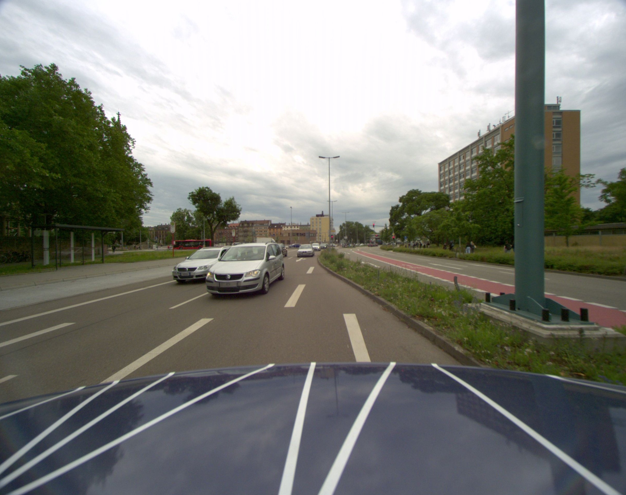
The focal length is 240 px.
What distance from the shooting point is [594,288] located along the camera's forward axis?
30.1 feet

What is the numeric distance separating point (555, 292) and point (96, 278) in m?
20.0

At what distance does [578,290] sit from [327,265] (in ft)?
36.5

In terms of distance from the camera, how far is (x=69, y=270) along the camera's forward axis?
14203 mm

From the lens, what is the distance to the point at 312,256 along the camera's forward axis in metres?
25.6

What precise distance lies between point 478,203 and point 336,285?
33464 millimetres

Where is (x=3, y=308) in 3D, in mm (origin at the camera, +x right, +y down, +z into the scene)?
(-9212, 1797, 7089)

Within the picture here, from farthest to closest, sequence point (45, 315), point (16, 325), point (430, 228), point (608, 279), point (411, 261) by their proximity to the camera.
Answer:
point (430, 228) → point (411, 261) → point (608, 279) → point (45, 315) → point (16, 325)

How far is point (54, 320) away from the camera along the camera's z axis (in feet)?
19.1

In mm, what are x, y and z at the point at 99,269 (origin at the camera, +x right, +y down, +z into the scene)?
(-13244, 1355, 14752)

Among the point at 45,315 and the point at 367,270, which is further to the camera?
the point at 367,270

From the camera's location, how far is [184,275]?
9.52 metres

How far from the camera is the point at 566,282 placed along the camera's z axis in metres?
10.8

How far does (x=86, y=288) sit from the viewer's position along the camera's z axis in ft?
32.7

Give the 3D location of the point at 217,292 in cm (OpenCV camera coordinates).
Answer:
(-260, 123, 651)

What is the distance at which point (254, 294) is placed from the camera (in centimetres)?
667

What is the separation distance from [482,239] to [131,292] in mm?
52815

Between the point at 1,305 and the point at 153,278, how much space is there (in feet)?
18.1

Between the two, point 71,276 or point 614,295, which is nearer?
point 614,295

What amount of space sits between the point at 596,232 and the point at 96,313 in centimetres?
4749

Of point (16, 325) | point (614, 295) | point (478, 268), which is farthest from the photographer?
point (478, 268)

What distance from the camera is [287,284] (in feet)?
31.4
